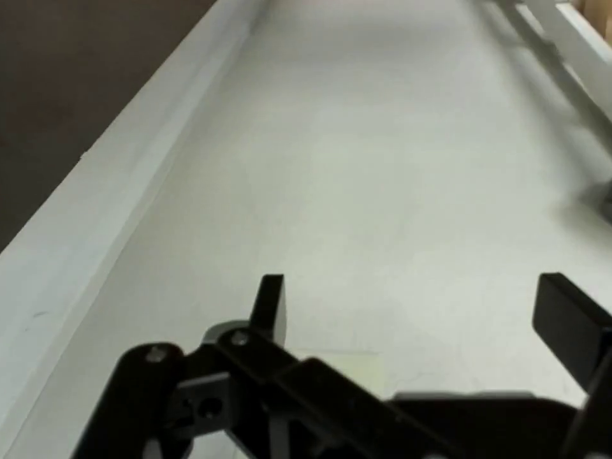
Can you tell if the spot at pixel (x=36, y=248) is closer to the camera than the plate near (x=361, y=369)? no
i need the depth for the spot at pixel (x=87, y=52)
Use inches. 49.5
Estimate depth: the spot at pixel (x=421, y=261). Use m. 0.344
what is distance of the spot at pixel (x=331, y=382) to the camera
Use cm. 9.1
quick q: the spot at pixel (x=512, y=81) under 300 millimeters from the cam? no
